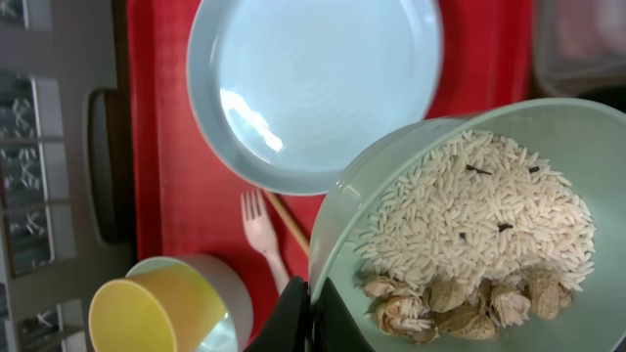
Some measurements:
Q: Depth check: is the pale green bowl located at (x=469, y=225) in front of point (x=22, y=154) from the camera's point of view?
A: Yes.
Q: Could you estimate how far point (x=19, y=46) is from the camera? [centimeters] Just the number.
A: 23.4
Q: Depth-wise, which is further back, point (x=546, y=275) or point (x=252, y=288)?
A: point (x=252, y=288)
Q: Is point (x=102, y=18) more in the foreground than point (x=201, y=69)?
A: No.
Q: distance from camera to point (x=227, y=212)? [centimeters] Just the number.
A: 27.5
